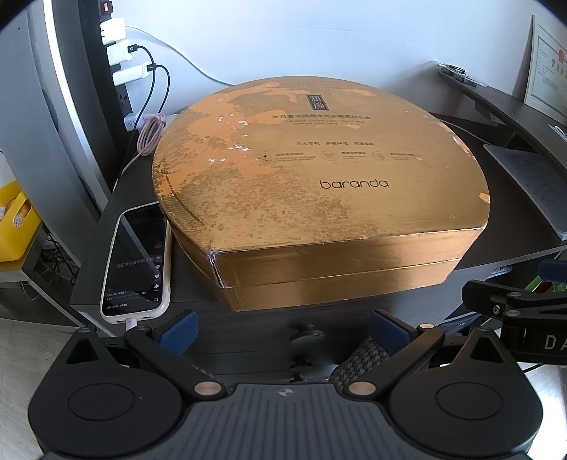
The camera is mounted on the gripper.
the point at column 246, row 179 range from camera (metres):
0.205
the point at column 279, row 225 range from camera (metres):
0.178
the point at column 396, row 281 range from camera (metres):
0.229
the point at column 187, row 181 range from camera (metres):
0.205
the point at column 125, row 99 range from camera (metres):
0.399
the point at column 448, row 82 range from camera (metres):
0.455
